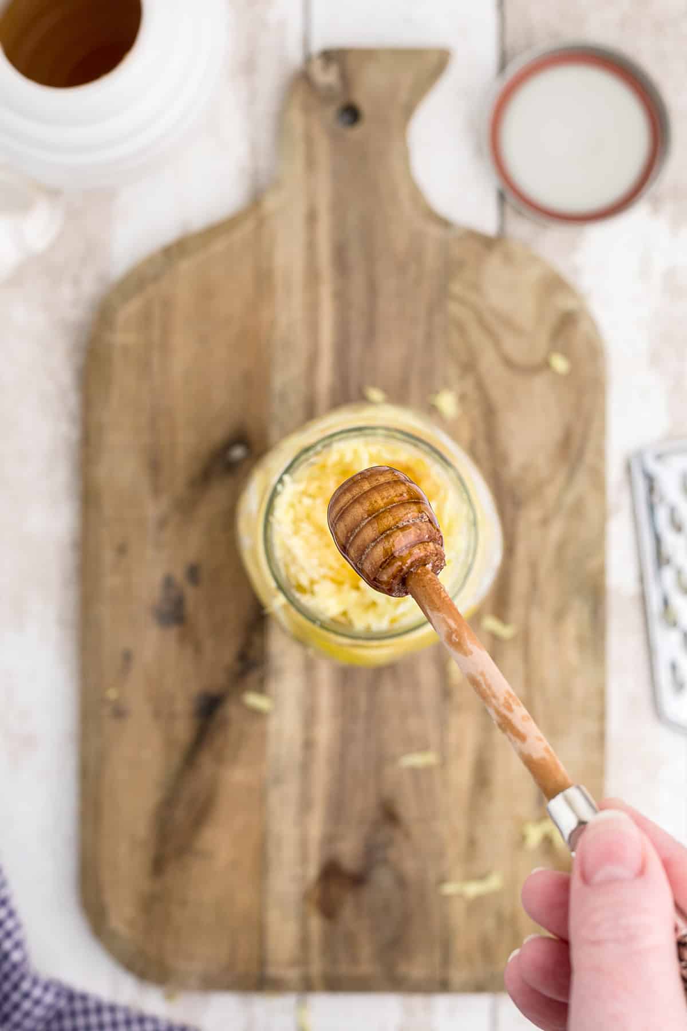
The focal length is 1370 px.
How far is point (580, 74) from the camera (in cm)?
51.8
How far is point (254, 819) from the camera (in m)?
0.51
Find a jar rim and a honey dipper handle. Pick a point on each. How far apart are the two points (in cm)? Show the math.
Jar rim: at (306, 458), depth ≈ 44.2 cm
Honey dipper handle: at (488, 683), depth ≈ 37.7 cm
Gap across the image ≈ 8.3 cm
Depth gap = 44.2 - 37.7 = 6.5 cm
Distance = √(gap across the image² + depth gap²) = √(8.3² + 6.5²) = 10.5 cm
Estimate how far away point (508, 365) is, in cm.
50.5
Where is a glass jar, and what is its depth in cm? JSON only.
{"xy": [313, 554], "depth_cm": 43.5}
